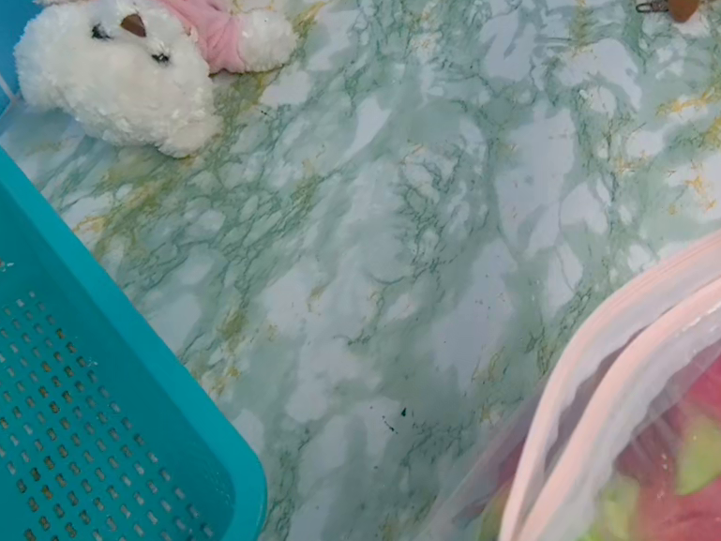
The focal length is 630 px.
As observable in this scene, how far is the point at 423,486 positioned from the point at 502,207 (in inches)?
8.10

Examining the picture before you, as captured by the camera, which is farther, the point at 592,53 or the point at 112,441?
the point at 592,53

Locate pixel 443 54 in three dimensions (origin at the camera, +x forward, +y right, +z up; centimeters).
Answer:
(57.7, 8.1, 18.9)

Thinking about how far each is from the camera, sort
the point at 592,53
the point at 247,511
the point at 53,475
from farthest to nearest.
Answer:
the point at 592,53
the point at 53,475
the point at 247,511

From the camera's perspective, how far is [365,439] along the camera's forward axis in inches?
16.25

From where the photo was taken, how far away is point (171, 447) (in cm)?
42.3

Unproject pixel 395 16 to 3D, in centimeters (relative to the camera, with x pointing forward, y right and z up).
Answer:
(61.6, 4.0, 23.5)

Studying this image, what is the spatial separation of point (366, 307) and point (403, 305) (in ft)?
0.088

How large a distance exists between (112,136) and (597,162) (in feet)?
1.255

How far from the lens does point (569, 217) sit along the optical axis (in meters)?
0.464

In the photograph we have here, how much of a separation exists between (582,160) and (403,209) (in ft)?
0.493

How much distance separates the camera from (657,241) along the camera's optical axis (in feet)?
1.431

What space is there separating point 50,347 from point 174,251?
101mm

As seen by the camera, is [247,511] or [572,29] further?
[572,29]

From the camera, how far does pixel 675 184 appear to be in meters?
0.458

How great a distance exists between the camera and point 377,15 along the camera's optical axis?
62.1 centimetres

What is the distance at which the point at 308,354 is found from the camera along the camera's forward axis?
1.478 ft

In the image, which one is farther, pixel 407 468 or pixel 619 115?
pixel 619 115

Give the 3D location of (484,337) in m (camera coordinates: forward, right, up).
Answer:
(0.430, 0.090, -0.042)

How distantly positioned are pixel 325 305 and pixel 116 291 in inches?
5.51

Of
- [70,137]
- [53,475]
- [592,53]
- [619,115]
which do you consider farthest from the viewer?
[70,137]

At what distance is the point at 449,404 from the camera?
41.1cm

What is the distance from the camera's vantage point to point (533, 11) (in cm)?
58.5
